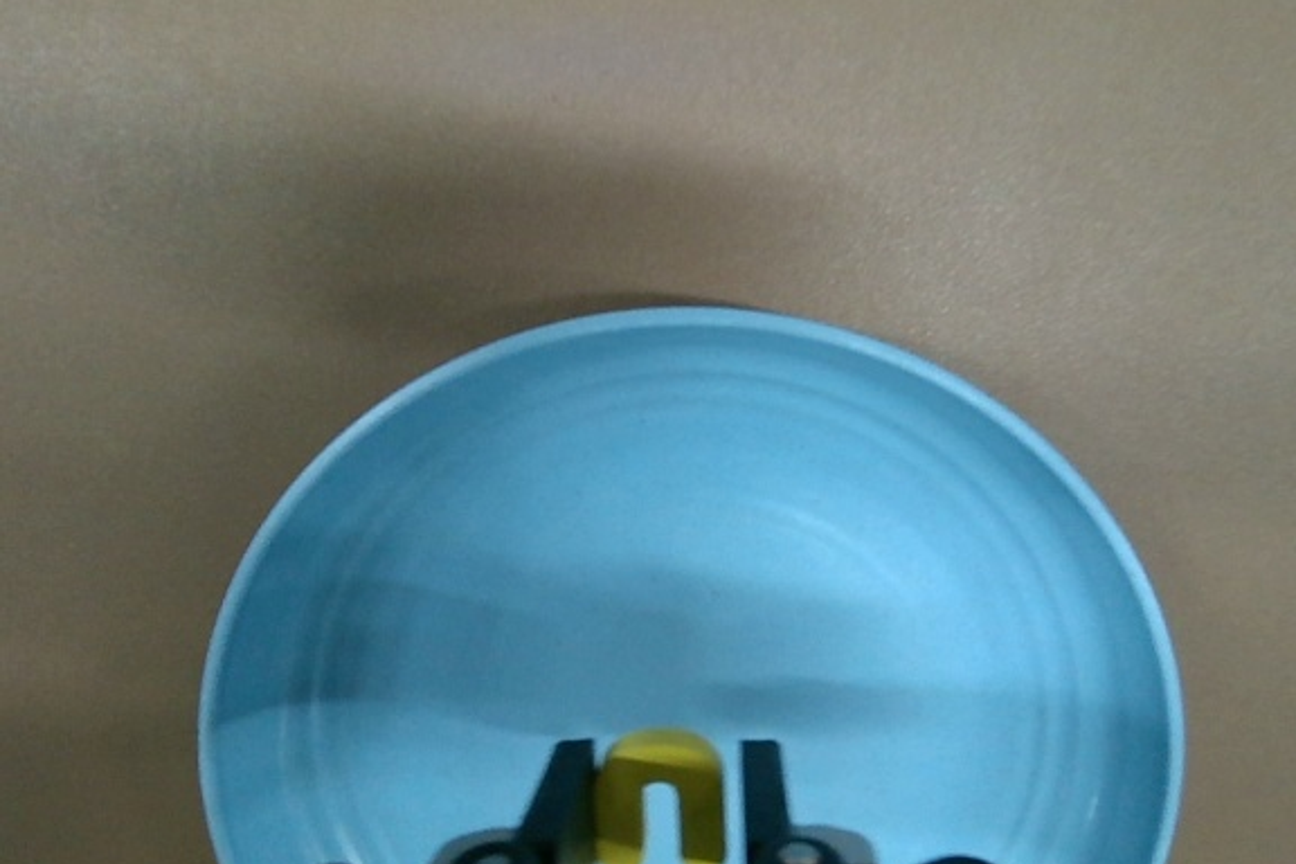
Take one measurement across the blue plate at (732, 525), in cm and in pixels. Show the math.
Real span ≈ 17.8 cm
Edge pixels: (230, 591), (1167, 639)
Span in pixels = √((1167 − 230)² + (639 − 591)²) = 938 px
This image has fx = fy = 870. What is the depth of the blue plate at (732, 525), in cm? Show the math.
Depth = focal length × real span ÷ span in pixels = 870 × 17.8 ÷ 938 = 16.5 cm
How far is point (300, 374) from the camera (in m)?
0.179
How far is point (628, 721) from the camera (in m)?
0.192
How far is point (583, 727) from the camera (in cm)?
19.3
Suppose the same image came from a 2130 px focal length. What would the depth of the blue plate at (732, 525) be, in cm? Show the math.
Depth = focal length × real span ÷ span in pixels = 2130 × 17.8 ÷ 938 = 40.4 cm
